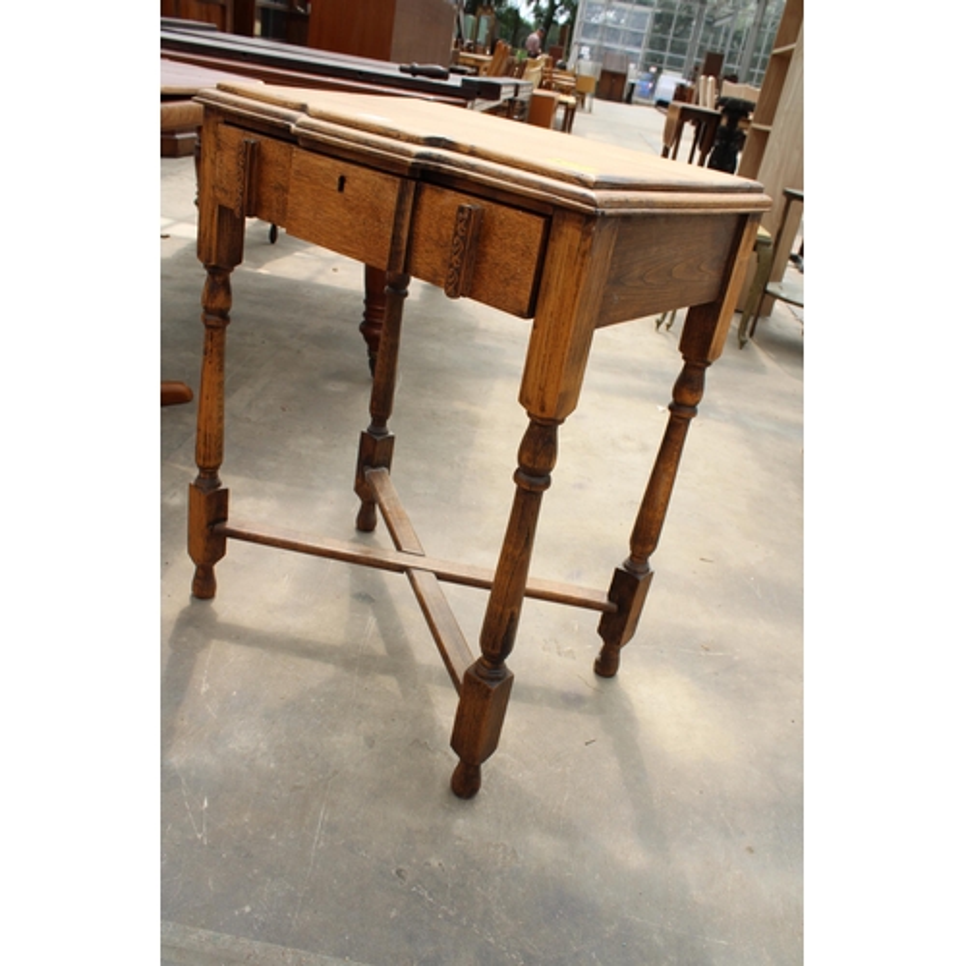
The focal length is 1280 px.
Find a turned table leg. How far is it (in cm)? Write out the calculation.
Position in the image: (211, 368)
Edges: (203, 596), (215, 124)
Size in pixels = √((215 - 203)² + (596 - 124)²) = 472 px
Physical size ≈ 69.8 cm
Depth = focal length × physical size / size in pixels = 1280 × 69.8 / 472 = 189.3 cm
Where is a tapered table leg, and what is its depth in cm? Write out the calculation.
Position in the image: (381, 400)
Edges: (364, 530), (398, 273)
Size in pixels = √((398 - 364)² + (530 - 273)²) = 259 px
Physical size ≈ 44.4 cm
Depth = focal length × physical size / size in pixels = 1280 × 44.4 / 259 = 219.4 cm
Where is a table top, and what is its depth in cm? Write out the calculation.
Position in the image: (489, 149)
Edges: (203, 91), (767, 203)
Size in pixels = √((767 - 203)² + (203 - 91)²) = 575 px
Physical size ≈ 68.6 cm
Depth = focal length × physical size / size in pixels = 1280 × 68.6 / 575 = 152.7 cm
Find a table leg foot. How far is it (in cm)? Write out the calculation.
Position in the image: (478, 723)
Edges: (462, 796), (491, 667)
Size in pixels = √((491 - 462)² + (796 - 667)²) = 132 px
Physical size ≈ 17.5 cm
Depth = focal length × physical size / size in pixels = 1280 × 17.5 / 132 = 169.7 cm
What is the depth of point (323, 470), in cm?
252.1
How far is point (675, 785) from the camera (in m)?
1.831
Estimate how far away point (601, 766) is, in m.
1.840
